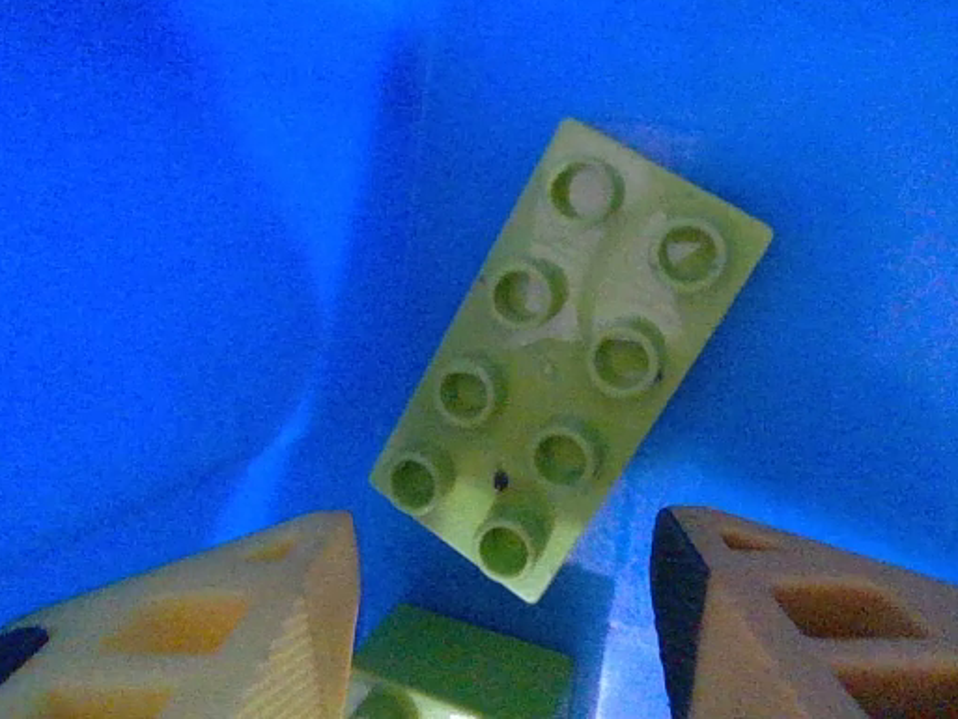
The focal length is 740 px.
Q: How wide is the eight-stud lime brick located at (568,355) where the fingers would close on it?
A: approx. 1.2 inches
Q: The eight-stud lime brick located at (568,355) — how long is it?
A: approx. 2.4 inches
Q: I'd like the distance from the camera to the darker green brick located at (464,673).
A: approx. 4.3 inches
